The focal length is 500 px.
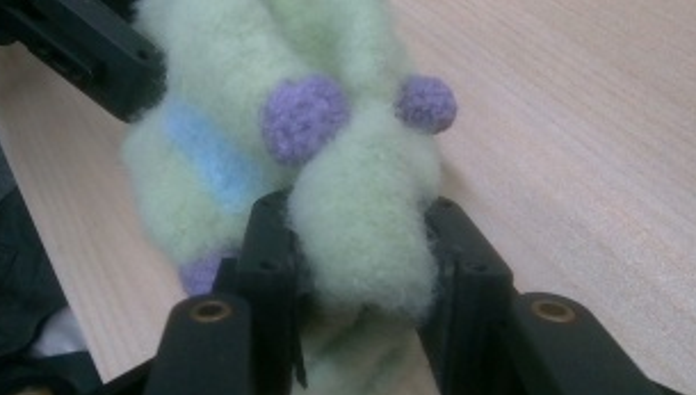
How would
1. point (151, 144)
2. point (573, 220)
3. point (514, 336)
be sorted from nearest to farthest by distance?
1. point (514, 336)
2. point (151, 144)
3. point (573, 220)

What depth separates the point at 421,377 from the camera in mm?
112

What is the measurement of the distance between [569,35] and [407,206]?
8.9 cm

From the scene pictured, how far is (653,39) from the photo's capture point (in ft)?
0.43

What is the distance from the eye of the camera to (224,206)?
0.09 metres

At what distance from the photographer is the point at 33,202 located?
0.18 meters

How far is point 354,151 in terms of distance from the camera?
0.269ft

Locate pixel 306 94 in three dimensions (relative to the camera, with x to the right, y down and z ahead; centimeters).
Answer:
(-0.7, -1.7, 8.3)

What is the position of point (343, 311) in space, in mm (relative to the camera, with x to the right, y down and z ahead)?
(-1, 18, 79)

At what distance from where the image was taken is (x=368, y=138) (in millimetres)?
84

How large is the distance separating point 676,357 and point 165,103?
0.12 metres

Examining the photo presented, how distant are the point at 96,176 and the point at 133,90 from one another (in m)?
0.08

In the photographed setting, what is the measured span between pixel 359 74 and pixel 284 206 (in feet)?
0.09

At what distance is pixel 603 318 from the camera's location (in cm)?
11.3

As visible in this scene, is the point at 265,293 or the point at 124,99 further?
the point at 124,99

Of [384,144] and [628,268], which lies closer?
[384,144]

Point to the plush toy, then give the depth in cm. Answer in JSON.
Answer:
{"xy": [302, 151], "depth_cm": 8.5}

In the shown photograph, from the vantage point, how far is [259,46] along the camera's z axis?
0.09 metres
